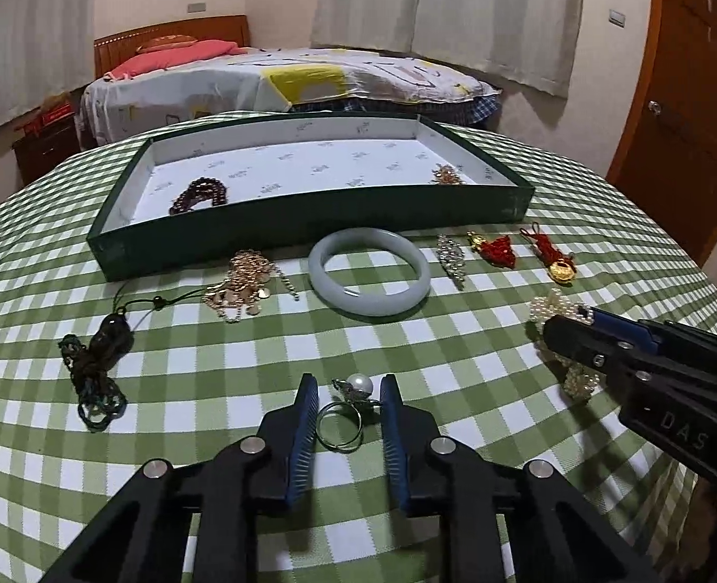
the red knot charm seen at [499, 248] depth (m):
0.204
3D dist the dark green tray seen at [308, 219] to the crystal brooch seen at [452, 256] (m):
0.092
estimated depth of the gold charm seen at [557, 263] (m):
0.206
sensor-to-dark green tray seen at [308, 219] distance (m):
0.187
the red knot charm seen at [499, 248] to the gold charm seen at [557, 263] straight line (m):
0.052
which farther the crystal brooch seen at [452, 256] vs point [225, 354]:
crystal brooch seen at [452, 256]
